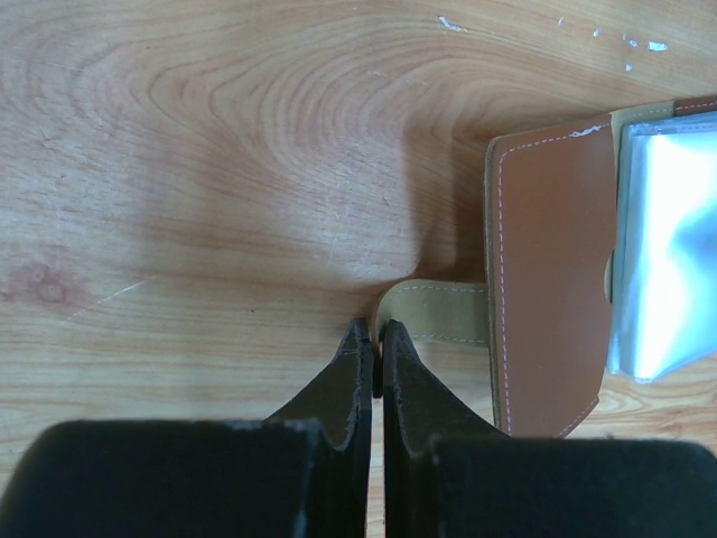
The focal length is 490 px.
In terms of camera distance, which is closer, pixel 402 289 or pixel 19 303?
pixel 19 303

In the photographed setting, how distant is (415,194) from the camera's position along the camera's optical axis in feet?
0.478

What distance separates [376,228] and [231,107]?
0.052 m

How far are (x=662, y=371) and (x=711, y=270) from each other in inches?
1.63

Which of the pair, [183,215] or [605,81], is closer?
[183,215]

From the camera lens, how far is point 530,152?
0.425 feet

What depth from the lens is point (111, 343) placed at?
0.131 meters

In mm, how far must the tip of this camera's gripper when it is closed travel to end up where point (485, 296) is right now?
37

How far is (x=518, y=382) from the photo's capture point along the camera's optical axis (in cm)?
14.2

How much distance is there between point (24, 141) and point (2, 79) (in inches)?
0.52

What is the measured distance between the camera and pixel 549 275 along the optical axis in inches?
5.65

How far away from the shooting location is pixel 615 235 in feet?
0.530

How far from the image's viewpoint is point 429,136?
142 millimetres

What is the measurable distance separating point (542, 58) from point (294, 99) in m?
0.078

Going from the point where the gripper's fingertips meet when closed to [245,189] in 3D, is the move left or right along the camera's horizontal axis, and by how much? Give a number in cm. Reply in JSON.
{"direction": "left", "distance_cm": 3.6}

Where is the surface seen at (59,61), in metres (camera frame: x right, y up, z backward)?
(-0.066, 0.046, -0.110)

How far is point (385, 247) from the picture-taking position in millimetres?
148

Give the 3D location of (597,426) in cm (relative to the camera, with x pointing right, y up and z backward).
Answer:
(10.3, -6.8, -20.2)

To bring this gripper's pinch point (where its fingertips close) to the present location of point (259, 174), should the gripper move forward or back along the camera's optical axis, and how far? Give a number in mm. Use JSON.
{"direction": "back", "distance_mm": 19}

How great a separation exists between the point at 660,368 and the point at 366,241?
0.404ft

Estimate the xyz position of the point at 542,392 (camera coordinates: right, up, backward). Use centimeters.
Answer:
(5.8, -3.9, -15.0)

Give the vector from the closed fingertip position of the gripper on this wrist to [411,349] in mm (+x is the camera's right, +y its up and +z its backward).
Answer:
(7, -1, 30)

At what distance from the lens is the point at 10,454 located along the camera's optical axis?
13.1 cm

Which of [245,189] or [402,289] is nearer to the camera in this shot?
[245,189]

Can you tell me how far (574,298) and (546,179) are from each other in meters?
0.042
